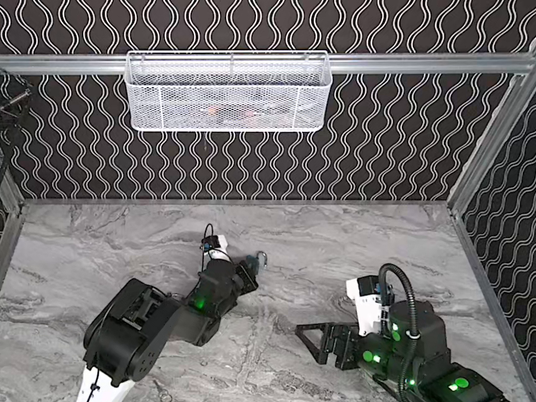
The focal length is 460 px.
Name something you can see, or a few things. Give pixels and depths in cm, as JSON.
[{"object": "white wire mesh basket", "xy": [194, 94], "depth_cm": 61.6}]
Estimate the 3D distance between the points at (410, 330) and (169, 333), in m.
0.324
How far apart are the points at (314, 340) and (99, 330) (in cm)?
50.9
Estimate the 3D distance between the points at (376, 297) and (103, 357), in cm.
41.2
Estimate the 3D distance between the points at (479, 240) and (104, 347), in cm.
101.3
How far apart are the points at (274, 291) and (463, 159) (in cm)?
59.3
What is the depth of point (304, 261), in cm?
112.6
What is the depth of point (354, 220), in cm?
119.3
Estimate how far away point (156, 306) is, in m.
0.688
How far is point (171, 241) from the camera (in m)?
1.147
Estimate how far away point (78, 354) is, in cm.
95.9
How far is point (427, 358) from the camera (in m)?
0.599
